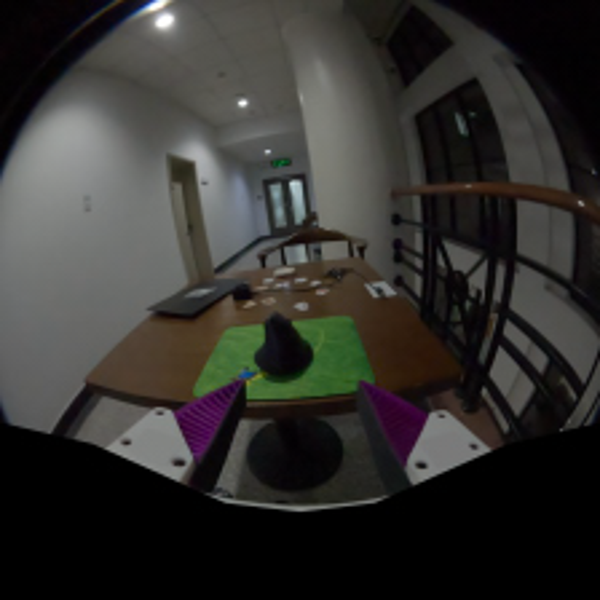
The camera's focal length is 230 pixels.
Given the spot at pixel 472,210 and the spot at pixel 199,384, return the one closer to the camera.
Answer: spot at pixel 199,384
What is the distance between the camera and the spot at pixel 247,271? Answer in meters. Just the number.
Answer: 0.914
The spot at pixel 239,330 is how far from the camera? Answer in meters. Just the number.
Answer: 0.462
Checking: how far is the spot at pixel 344,274 from my camera right now? Answer in meters. Just the number.
Answer: 0.724
Along the viewing direction, how far away is the spot at pixel 180,237? Answer in meters. Just the number.
Answer: 3.121
